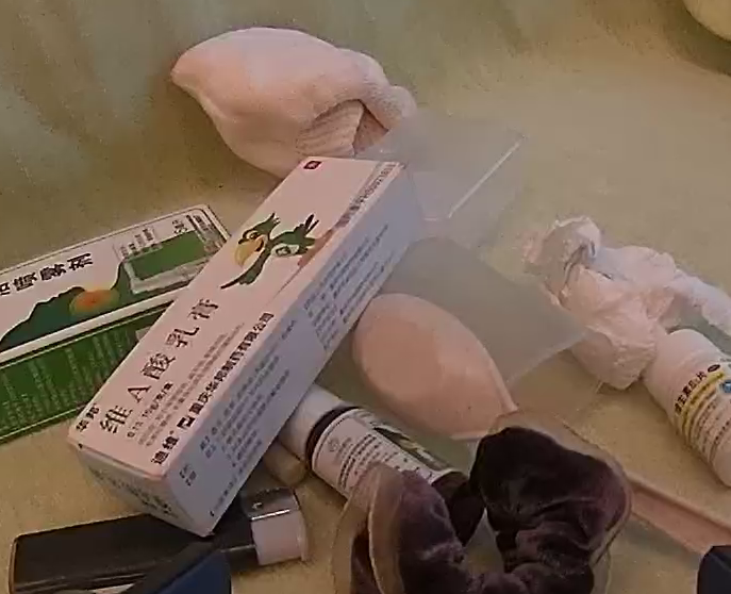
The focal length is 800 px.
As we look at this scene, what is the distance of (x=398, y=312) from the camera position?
0.749 ft

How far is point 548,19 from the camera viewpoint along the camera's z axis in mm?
477

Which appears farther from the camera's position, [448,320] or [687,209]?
[687,209]

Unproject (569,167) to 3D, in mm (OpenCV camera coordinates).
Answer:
(94, -61, 365)

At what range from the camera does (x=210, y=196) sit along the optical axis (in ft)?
1.192

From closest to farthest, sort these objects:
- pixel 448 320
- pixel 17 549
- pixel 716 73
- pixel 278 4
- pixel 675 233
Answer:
1. pixel 17 549
2. pixel 448 320
3. pixel 675 233
4. pixel 278 4
5. pixel 716 73

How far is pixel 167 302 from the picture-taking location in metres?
0.241

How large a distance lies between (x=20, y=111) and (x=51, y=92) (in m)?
0.015

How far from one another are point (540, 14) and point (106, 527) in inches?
15.77

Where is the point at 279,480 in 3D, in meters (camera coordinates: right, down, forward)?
(-0.024, 0.050, 0.217)

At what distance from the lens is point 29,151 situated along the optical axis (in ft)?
1.008

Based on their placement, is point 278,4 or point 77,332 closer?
point 77,332

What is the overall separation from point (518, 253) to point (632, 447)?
10.5 cm

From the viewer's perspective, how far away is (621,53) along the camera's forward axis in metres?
0.499

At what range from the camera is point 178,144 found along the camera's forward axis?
13.92 inches

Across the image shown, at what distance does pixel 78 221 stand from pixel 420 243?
0.539 feet

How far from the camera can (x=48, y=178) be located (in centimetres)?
31.9

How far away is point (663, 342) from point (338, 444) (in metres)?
0.103

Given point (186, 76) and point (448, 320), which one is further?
point (186, 76)

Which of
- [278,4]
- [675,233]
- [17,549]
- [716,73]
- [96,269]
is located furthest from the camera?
[716,73]

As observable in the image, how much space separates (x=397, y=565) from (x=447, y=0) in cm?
35.7

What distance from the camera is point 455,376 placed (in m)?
0.207

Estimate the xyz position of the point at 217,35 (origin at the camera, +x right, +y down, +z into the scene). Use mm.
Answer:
(-68, -117, 343)
